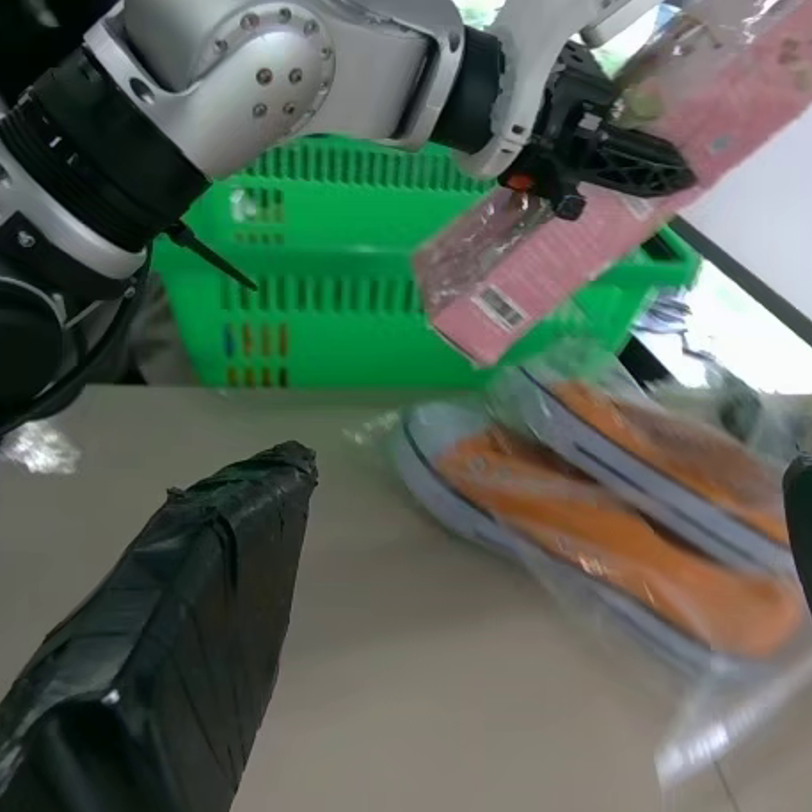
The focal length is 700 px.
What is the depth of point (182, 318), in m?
0.454
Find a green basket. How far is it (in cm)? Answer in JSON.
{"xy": [359, 283], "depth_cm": 46.4}
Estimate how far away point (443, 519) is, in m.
0.410
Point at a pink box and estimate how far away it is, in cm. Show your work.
Position in the image: (750, 95)
Edge pixels: (621, 77), (710, 188)
Apparent size = sqrt((710 - 621)**2 + (188 - 77)**2) = 142 px
True size ~ 6.4 cm
Depth = focal length * true size / apparent size = 700 * 6.4 / 142 = 31.5 cm
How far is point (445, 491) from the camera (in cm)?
42.0
